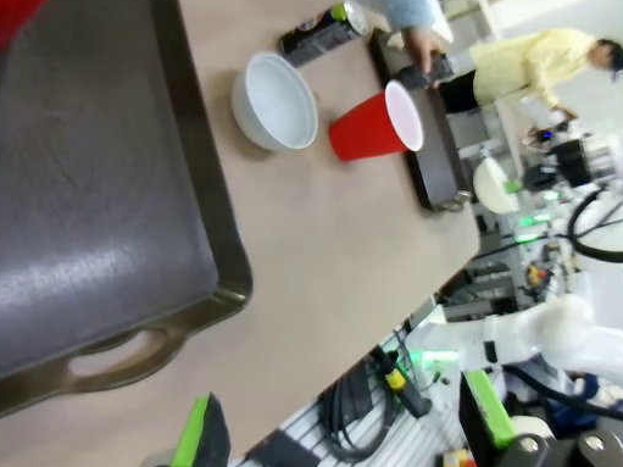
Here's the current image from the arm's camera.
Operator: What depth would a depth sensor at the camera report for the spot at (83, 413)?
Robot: 10.8 in
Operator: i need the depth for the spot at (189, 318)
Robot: 14.1 in
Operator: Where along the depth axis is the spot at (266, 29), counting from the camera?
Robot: 20.7 in
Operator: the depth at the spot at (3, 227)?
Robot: 9.7 in
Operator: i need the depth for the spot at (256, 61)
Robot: 17.6 in
